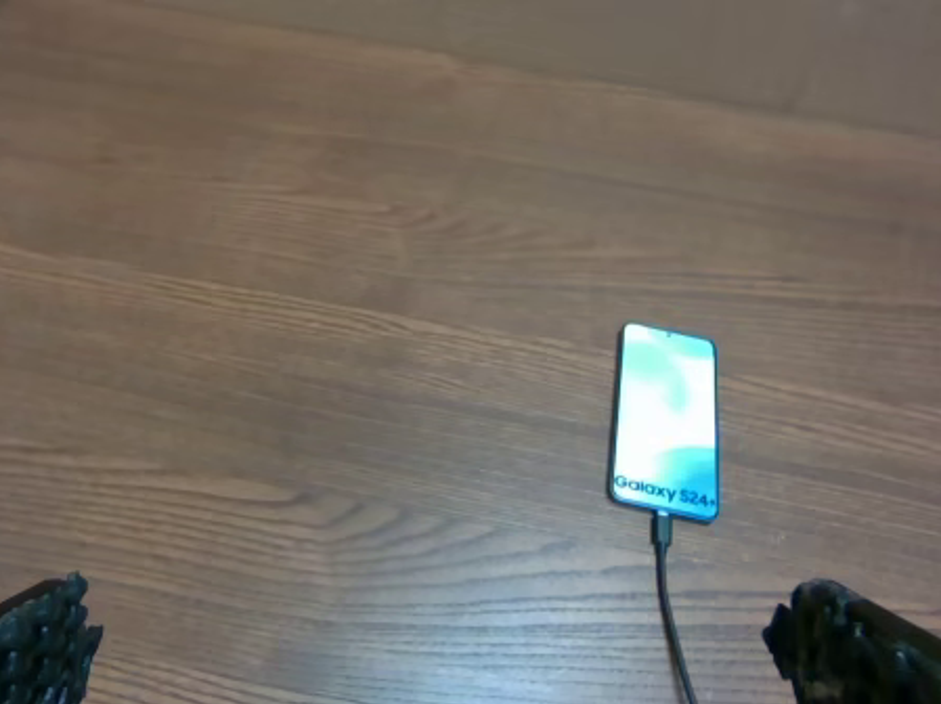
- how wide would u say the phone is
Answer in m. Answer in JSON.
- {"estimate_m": 0.078}
